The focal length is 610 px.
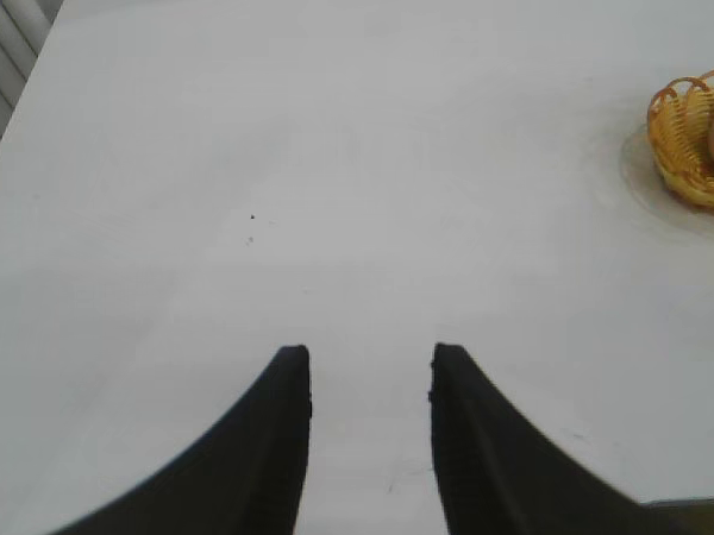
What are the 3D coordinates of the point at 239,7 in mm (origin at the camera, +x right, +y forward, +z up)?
(-107, 560, 237)

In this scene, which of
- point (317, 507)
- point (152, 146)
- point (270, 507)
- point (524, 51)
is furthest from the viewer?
point (524, 51)

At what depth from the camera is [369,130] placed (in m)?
0.468

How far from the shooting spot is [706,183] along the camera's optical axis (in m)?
0.389

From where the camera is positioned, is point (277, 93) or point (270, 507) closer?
point (270, 507)

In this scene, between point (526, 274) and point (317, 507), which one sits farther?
point (526, 274)

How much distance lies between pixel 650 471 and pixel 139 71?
0.466 meters

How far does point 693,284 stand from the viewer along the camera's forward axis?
38.4 centimetres

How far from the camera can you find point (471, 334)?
368 mm

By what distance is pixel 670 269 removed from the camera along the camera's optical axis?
39.1cm

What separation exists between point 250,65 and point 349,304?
247mm

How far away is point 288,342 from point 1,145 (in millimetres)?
280

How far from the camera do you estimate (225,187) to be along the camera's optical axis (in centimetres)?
43.9

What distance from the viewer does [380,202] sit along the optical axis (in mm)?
428

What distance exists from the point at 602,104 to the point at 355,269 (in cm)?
24.9

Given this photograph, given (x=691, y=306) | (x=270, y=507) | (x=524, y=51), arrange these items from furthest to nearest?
(x=524, y=51), (x=691, y=306), (x=270, y=507)

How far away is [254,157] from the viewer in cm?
45.4

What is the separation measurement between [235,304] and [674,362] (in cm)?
26.2

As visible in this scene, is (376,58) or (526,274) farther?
(376,58)

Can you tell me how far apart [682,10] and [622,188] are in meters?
0.237

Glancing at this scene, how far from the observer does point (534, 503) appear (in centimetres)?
7.0

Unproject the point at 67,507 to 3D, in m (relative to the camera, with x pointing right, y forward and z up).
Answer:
(-0.146, 0.321, -0.121)

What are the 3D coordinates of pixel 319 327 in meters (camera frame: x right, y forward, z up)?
(-0.023, 0.373, -0.036)
